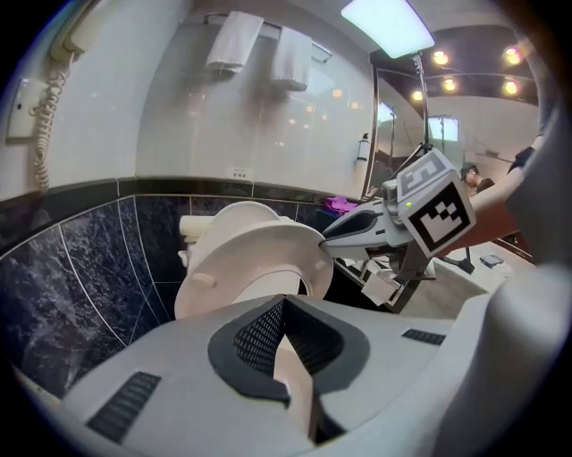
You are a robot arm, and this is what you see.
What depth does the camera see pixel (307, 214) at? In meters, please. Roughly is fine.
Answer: 0.69 meters.
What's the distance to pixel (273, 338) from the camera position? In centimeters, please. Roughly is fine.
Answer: 8 centimeters.
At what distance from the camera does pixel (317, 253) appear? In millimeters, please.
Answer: 207 millimeters.
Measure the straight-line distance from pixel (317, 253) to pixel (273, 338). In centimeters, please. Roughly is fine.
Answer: 14 centimeters.
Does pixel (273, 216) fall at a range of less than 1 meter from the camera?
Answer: Yes.
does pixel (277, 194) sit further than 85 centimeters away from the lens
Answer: No.
